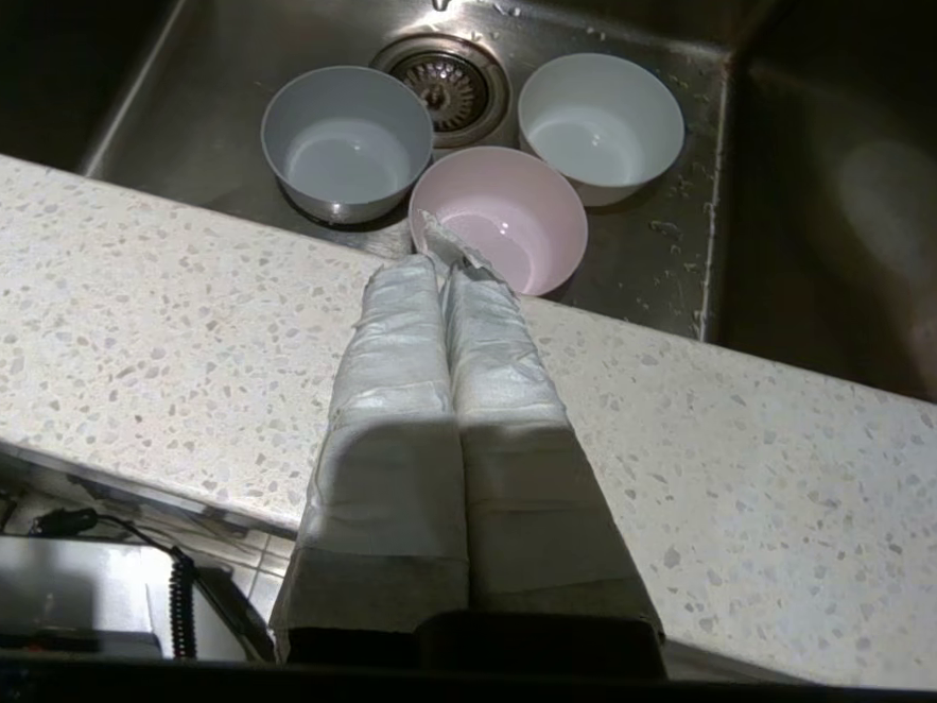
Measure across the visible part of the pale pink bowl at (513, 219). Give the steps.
Physical span ≈ 12.1 cm
Endpoints: (419, 180), (584, 248)
Span in the image = √((584 − 419)² + (248 − 180)²) = 178 px
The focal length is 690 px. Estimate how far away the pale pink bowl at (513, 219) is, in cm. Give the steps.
Depth = focal length × physical span ÷ span in the image = 690 × 12.1 ÷ 178 = 46.9 cm
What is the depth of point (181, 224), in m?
0.239
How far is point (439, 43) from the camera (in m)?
0.561
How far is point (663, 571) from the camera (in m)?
0.199
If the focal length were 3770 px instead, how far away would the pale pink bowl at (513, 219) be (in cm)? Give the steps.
Depth = focal length × physical span ÷ span in the image = 3770 × 12.1 ÷ 178 = 256.3 cm
